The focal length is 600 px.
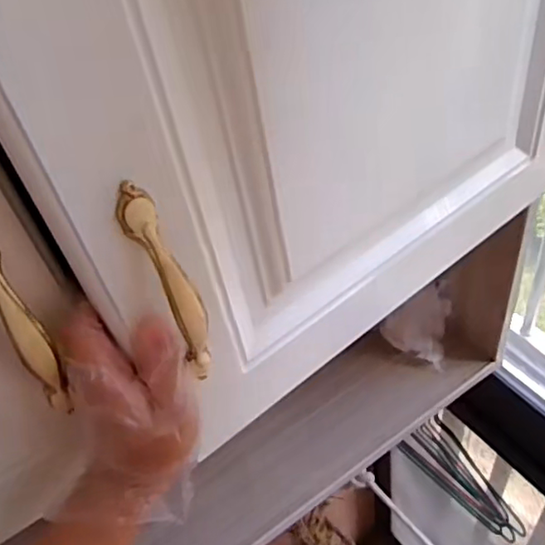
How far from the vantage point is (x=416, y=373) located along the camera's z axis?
0.769 meters

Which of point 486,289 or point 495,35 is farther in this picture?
point 486,289

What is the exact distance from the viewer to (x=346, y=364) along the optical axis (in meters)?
0.819

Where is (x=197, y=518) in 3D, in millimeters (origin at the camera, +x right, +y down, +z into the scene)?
(-90, 293, 708)

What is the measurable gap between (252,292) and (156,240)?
0.325 ft

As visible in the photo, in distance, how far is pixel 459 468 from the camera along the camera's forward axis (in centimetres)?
96.1

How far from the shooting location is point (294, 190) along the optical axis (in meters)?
0.330

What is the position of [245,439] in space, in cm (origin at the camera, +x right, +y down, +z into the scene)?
(-3.3, 21.1, 75.3)

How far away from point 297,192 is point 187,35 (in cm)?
10.2

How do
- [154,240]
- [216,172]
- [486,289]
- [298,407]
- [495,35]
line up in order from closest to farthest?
[154,240] < [216,172] < [495,35] < [486,289] < [298,407]

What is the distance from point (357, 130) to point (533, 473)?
0.734 meters

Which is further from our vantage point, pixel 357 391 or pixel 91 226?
pixel 357 391

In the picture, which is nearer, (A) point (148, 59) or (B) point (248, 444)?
(A) point (148, 59)

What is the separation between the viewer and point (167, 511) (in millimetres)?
341

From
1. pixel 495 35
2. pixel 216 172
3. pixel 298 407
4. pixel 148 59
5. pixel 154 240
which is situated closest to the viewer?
pixel 148 59

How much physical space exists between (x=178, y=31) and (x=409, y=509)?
146.8cm

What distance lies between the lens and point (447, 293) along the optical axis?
0.749 m

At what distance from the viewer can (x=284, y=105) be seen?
30.1cm

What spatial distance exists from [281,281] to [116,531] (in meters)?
0.167

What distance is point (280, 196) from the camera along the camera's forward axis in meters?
0.324

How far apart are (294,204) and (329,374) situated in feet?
1.673

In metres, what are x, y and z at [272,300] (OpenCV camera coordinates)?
(0.000, 0.018, 0.373)

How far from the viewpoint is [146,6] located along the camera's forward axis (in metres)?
0.236
